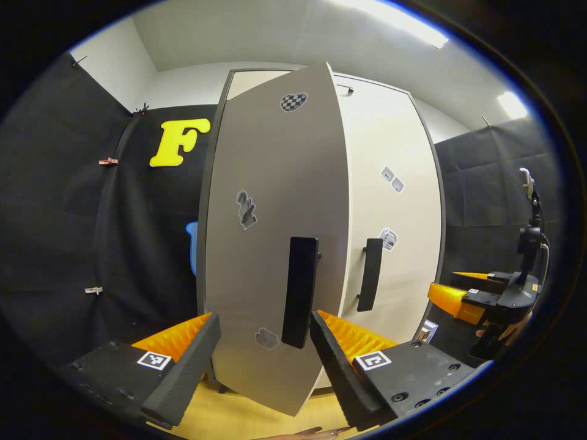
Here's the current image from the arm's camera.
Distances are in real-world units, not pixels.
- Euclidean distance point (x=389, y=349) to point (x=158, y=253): 37.0 inches
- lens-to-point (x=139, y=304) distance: 25.6 inches
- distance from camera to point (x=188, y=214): 31.2 inches
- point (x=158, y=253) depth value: 28.7 inches
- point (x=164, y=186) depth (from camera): 30.2 inches
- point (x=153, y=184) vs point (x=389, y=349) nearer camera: Point (x=389, y=349)
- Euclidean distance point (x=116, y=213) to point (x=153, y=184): 10.1 inches
